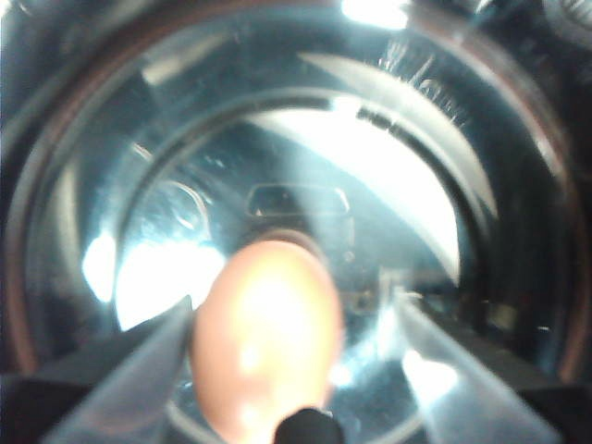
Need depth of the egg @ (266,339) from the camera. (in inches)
About 3.8 in from the camera.

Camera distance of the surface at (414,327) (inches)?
Estimated at 4.4 in.

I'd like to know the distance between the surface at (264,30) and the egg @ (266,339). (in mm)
Just about 86 mm.

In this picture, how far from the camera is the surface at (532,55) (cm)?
Maybe 10.5 cm.

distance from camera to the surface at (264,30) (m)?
The depth is 0.121 m.

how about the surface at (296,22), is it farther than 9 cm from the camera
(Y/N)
Y

